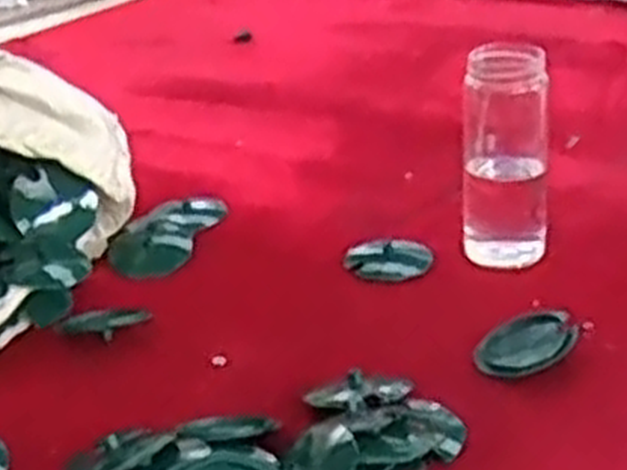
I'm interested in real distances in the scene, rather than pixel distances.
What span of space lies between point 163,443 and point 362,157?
0.58 metres

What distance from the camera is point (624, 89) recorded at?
1211 mm

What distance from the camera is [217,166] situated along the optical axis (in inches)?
45.46

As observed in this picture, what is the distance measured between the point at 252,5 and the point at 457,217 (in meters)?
0.98

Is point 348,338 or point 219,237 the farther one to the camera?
point 219,237

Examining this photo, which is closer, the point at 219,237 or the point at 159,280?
the point at 159,280

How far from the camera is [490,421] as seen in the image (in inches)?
27.87

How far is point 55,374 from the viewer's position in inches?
30.99

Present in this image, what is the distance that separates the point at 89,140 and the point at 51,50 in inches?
29.15

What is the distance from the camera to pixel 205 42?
1.67 metres

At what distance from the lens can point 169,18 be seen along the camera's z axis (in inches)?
68.26

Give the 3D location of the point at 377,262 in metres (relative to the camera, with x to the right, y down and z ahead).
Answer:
(0.057, 0.025, 0.937)

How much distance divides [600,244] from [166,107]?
668 mm

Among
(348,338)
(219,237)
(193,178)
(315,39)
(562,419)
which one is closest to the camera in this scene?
(562,419)

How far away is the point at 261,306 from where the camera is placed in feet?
2.90

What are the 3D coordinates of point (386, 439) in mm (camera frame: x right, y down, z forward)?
(45, 127, 651)

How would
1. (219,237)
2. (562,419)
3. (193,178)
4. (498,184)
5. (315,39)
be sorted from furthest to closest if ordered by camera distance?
(315,39) > (193,178) > (219,237) > (498,184) > (562,419)

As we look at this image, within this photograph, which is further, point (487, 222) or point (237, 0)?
point (237, 0)

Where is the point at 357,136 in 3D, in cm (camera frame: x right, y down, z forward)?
(5.3, -11.7, 123.0)

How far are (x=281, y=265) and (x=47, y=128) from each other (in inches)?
9.52

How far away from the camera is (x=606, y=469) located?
2.355 ft

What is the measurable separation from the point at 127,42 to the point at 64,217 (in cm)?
75.1

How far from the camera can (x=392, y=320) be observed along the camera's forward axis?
0.85m
